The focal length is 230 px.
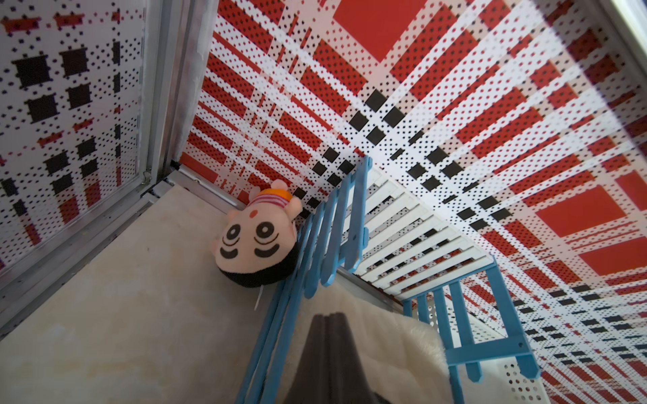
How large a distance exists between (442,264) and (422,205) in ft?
0.470

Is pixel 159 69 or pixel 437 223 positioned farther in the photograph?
pixel 437 223

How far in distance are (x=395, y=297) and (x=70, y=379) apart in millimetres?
492

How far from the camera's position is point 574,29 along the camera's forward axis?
0.204 m

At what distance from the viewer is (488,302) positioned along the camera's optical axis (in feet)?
1.597

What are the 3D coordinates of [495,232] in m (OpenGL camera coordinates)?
(0.277, -0.050, -0.370)

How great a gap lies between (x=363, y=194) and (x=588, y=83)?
245mm

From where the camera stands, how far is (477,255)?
385 millimetres

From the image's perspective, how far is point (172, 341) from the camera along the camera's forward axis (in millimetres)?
262

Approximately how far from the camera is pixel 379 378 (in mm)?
305

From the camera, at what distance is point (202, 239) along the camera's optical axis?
1.119 ft

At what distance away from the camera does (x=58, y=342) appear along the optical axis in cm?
21.7

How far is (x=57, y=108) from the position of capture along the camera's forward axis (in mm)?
205

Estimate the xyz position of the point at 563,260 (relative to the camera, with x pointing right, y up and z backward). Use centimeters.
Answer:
(39.2, -9.4, -37.2)

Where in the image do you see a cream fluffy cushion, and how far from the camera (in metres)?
(396, 346), 0.356 metres

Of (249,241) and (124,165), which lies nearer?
(249,241)

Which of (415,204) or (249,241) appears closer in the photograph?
(249,241)

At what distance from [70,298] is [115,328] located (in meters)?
0.052
